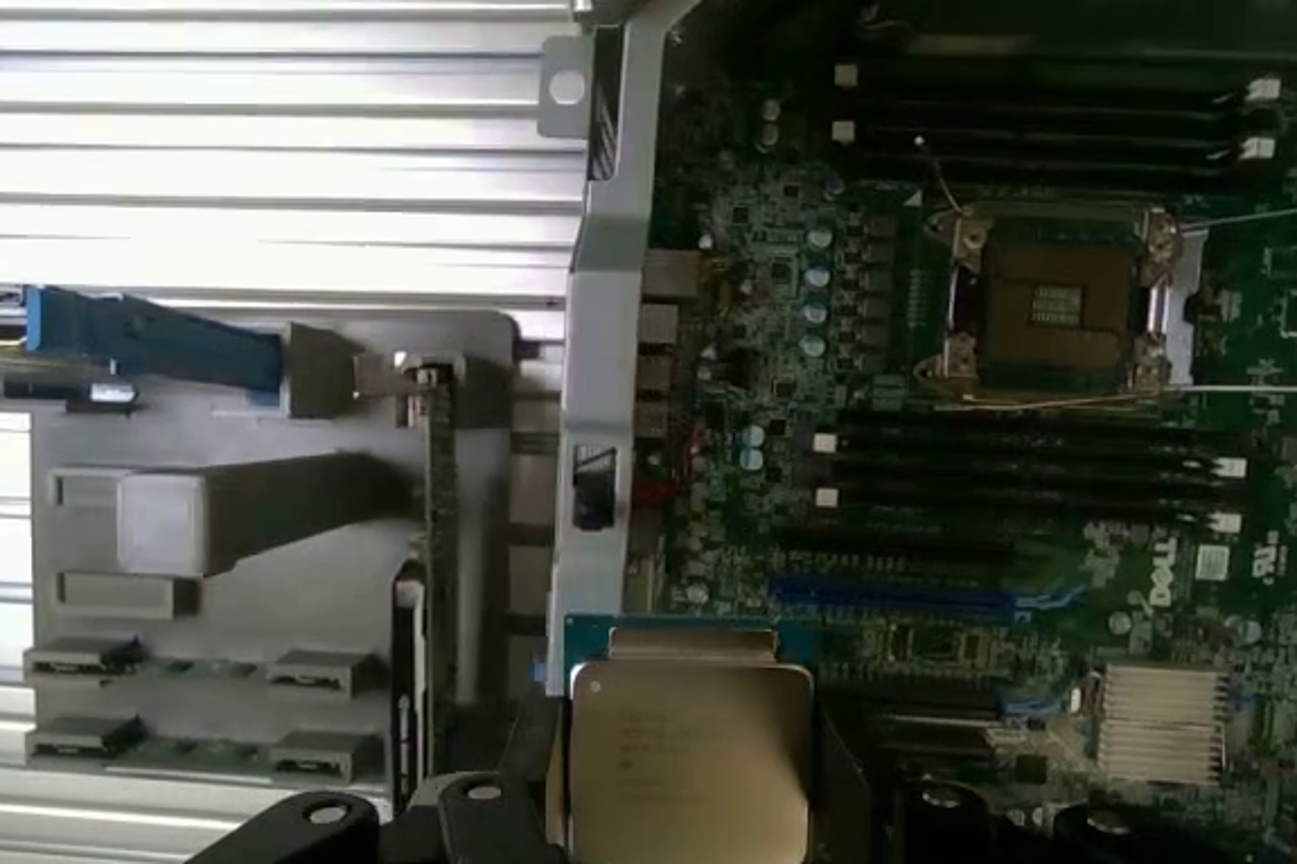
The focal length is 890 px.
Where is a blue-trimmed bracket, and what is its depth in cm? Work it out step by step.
Pixel: (129, 334)
Edge pixels: (149, 373), (158, 306)
Span in pixels = √((158 - 149)² + (373 - 306)²) = 68 px
Actual span ≈ 2.1 cm
Distance = focal length · actual span / span in pixels = 890 · 2.1 / 68 = 27.5 cm
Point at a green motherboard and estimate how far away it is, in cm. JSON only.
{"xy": [991, 413], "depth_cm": 34.4}
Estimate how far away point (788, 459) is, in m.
0.353
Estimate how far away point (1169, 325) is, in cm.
33.0
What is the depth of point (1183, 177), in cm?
33.2
